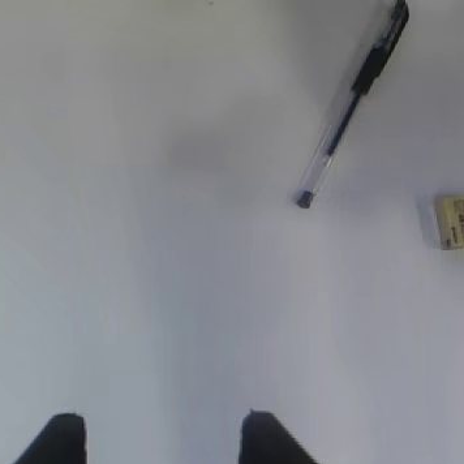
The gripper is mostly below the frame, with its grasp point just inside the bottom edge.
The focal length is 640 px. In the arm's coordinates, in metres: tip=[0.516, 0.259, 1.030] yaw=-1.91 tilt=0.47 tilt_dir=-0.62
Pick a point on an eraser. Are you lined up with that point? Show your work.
Eraser: pixel (460, 219)
Where the gripper would land: (95, 380)
Gap right in the picture ≈ 0.222 m
Gap up in the picture ≈ 0.100 m
Picture right, in the arm's axes = (cos(yaw), sin(yaw)) = (cos(-1.91), sin(-1.91)) = (-0.333, -0.943)
Picture up, in the arm's axes = (-sin(yaw), cos(yaw)) = (0.943, -0.333)
Move = gap right × picture right + gap up × picture up = 0.222 × (-0.333, -0.943) + 0.100 × (0.943, -0.333) = (0.020, -0.243) m
New position = tip + move = (0.516, 0.259) + (0.020, -0.243) = (0.536, 0.016) m
Length of the move = √(0.020² + (-0.243)²) = 0.244 m
Lined up (within 0.02 m)? 0.244 ≥ 0.02, so no
